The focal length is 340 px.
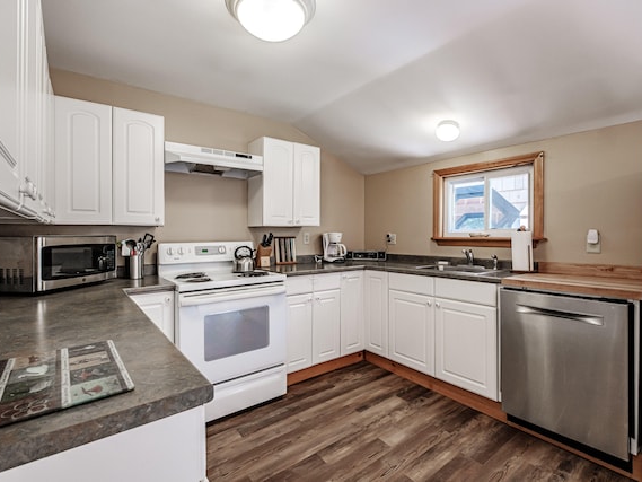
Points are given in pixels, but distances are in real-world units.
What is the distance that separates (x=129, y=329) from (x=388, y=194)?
3.02m

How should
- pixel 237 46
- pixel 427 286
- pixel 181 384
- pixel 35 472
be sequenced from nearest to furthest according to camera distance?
pixel 35 472, pixel 181 384, pixel 237 46, pixel 427 286

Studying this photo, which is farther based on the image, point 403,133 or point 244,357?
point 403,133

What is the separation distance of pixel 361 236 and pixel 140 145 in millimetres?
2491

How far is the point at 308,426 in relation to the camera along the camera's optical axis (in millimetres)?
2197

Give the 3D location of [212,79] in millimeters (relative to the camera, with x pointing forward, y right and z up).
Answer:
(2568, -807, 1205)

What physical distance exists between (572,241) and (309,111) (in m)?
2.34

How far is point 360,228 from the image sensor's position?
4048mm

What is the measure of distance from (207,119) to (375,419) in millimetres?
2693

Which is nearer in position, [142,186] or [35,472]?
[35,472]

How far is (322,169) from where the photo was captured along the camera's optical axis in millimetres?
3709

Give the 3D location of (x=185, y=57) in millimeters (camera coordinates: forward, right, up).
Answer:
(2276, -893, 1216)

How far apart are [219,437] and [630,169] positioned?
3044 mm

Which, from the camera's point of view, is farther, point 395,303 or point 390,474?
point 395,303

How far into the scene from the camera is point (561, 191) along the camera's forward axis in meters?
2.43

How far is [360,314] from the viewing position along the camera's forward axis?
321cm

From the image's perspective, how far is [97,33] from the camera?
2010 mm

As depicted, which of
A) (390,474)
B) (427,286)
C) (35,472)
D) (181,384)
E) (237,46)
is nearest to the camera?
(35,472)

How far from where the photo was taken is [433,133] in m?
2.89

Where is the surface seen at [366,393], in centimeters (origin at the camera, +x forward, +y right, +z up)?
(264, 35, -118)

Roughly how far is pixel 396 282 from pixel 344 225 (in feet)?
3.88

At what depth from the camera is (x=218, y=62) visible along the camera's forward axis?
7.70 feet

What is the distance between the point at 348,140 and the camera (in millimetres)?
3426
